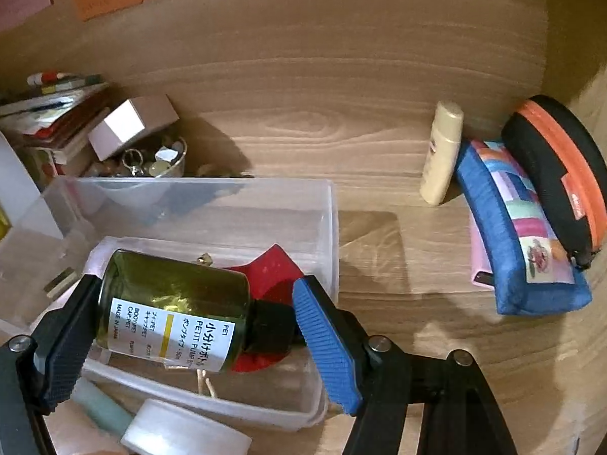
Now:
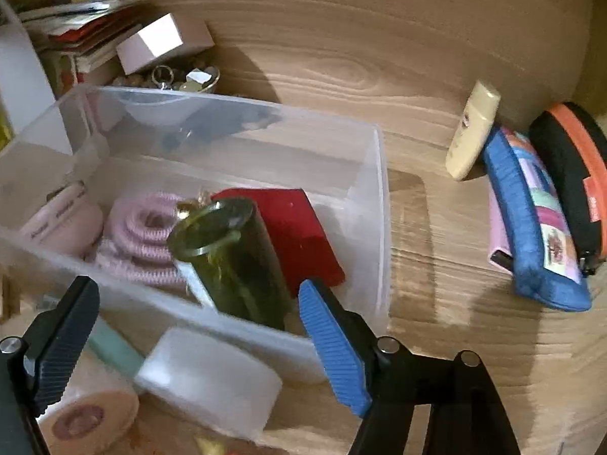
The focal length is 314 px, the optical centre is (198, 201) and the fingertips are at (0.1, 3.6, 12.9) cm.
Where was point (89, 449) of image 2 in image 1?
out of view
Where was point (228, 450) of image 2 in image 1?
out of view
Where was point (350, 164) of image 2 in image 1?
[314, 220]
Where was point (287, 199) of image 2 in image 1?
[266, 257]
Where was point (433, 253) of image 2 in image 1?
[410, 288]
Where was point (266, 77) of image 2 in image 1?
[233, 140]
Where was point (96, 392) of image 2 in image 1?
[93, 452]
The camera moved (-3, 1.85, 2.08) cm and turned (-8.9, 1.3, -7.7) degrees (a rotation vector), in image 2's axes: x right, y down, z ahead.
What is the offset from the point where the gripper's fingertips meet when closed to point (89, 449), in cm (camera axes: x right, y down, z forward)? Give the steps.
Same point in image 1: out of view, so can't triangulate
Depth: about 12.5 cm
Right of the camera: about -6.0 cm
Down from the camera: about 13.6 cm
From the fingertips = (right, down, depth) - fingertips = (-6.0, 13.6, 12.5) - (0.1, 3.6, 12.9) = (-6.1, 10.0, -0.4) cm
Would closing now pinch that exact spot? no
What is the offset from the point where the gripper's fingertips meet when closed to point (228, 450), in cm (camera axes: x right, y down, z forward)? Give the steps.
Same point in image 1: out of view, so can't triangulate
Depth: about 12.8 cm
Right of the camera: about 1.6 cm
Down from the camera: about 13.3 cm
From the fingertips = (right, down, depth) - fingertips = (1.6, 13.3, 12.8) - (0.1, 3.6, 12.9) = (1.5, 9.7, -0.1) cm
Would closing now pinch that exact spot? no
